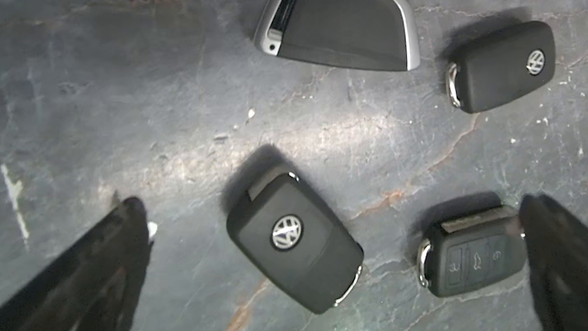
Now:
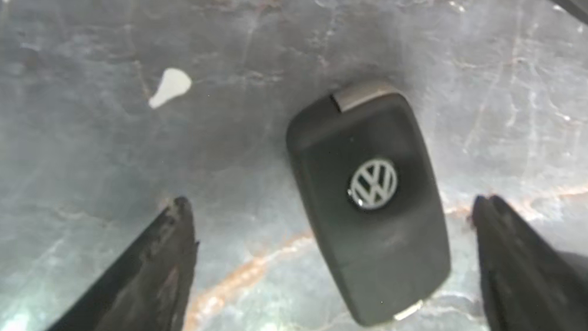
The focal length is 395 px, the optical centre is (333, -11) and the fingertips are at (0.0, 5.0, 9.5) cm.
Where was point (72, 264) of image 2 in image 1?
out of view
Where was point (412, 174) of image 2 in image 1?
[307, 214]
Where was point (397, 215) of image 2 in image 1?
[308, 241]
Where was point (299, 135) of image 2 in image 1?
[233, 225]
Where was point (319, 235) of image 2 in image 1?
[267, 276]
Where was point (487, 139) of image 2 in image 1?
[363, 161]
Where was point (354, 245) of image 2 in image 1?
[290, 272]
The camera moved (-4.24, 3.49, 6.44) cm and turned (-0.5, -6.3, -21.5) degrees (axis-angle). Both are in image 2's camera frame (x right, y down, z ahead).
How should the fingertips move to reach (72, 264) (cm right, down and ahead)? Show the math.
In image 1: out of view, so can't triangulate
Depth ≈ 9.9 cm
Right of the camera ≈ -6.6 cm
Down from the camera ≈ 6.5 cm
Offset = (right, down, depth) - fingertips = (-6.6, 6.5, 9.9) - (0.0, 5.0, 9.5) = (-6.6, 1.5, 0.4) cm
Would closing now pinch that exact spot? no
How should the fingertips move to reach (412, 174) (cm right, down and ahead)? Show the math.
In image 1: (307, 214)
Lens distortion: small
Corrected for the turn = (307, 214) rotated by (0.5, 6.3, 21.5) degrees = (271, 190)
Shift in x = 271 - 412 = -141 px
Pixels from centre = 271 - 333 = -62 px
Depth = (focal length · move right - pixels from centre · move ahead) / shift = (395 · (-4.24) - (-62) · 6.44) / (-141) = (-1674.8 - (-399.28)) / (-141) = -1275.52 / (-141) = 9.0 cm
Right of the camera ≈ 1.8 cm
Down from the camera ≈ 4.0 cm
Offset = (right, down, depth) - fingertips = (1.8, 4.0, 9.0) - (0.0, 5.0, 9.5) = (1.8, -1.0, -0.5) cm
Would closing now pinch that exact spot? maybe
